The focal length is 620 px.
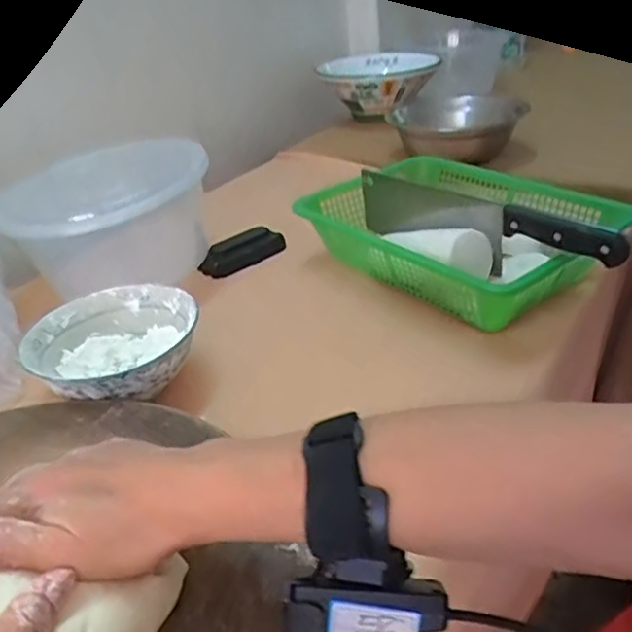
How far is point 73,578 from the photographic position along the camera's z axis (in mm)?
279

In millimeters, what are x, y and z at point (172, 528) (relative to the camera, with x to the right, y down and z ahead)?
(-65, 96, 281)

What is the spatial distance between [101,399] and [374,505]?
29.9 cm

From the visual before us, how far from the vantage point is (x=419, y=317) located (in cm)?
60.1

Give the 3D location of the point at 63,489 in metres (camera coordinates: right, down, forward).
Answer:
(-0.121, 0.083, 0.300)

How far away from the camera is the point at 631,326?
1.32 m

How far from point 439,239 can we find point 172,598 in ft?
1.29

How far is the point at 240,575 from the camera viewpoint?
341mm

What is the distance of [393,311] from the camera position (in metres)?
0.59

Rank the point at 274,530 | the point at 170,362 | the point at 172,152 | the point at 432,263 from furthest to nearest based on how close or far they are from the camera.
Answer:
1. the point at 172,152
2. the point at 432,263
3. the point at 170,362
4. the point at 274,530

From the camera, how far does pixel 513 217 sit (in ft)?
1.80

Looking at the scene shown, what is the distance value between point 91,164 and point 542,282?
20.21 inches

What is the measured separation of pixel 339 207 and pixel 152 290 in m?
0.26

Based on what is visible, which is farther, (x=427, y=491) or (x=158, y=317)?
(x=158, y=317)

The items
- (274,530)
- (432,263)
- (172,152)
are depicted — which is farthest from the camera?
(172,152)

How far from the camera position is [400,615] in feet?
0.90

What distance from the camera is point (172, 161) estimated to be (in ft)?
2.32

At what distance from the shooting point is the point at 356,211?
728 millimetres

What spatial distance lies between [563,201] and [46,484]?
585 millimetres

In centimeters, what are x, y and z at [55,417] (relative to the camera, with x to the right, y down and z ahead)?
(-19.6, 7.7, 47.0)

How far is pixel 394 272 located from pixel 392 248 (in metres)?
0.05

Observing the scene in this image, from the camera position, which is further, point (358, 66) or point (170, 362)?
point (358, 66)

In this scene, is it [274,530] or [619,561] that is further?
[274,530]
